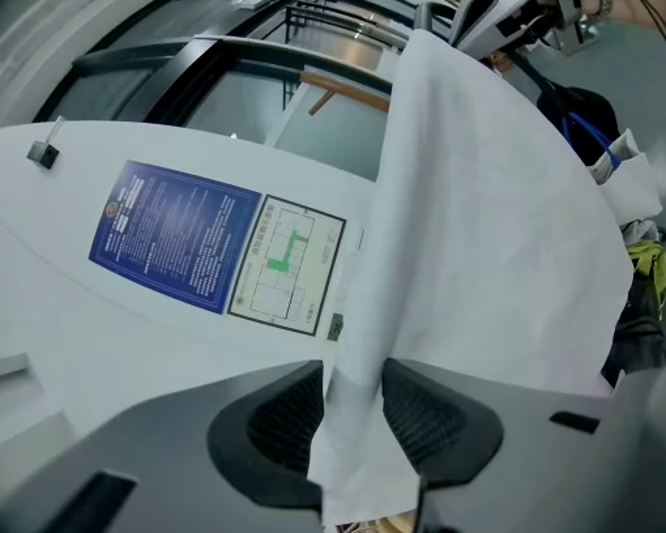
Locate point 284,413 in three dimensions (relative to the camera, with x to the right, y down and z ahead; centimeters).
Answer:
(-2.2, 6.1, 7.1)

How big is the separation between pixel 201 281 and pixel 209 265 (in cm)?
4.0

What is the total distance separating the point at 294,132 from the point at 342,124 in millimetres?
275

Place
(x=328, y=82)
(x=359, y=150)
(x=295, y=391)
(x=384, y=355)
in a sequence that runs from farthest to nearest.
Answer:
(x=359, y=150)
(x=328, y=82)
(x=384, y=355)
(x=295, y=391)

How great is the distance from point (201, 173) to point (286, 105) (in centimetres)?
90.3

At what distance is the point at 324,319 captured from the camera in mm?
461

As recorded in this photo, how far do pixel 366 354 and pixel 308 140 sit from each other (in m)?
1.07

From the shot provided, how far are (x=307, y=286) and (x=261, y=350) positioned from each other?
0.604 ft

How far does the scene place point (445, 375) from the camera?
75 millimetres

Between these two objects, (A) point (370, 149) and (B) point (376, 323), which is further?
(A) point (370, 149)

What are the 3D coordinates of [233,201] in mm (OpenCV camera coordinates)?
(-243, -155, 444)

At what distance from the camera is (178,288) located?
0.40m

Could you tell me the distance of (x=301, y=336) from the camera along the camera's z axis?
0.45 m

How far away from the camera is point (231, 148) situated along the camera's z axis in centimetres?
46.0

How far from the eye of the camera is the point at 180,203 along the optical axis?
0.42m

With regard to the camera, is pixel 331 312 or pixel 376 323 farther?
pixel 331 312

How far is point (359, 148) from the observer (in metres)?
0.95

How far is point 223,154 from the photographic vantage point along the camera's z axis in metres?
0.45

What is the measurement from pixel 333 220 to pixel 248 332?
33.7 cm

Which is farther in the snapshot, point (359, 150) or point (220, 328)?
point (359, 150)

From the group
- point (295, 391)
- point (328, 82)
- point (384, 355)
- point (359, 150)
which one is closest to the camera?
point (295, 391)

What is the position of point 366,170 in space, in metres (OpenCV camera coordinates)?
(0.165, -0.496, 0.943)

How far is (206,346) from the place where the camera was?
0.41m
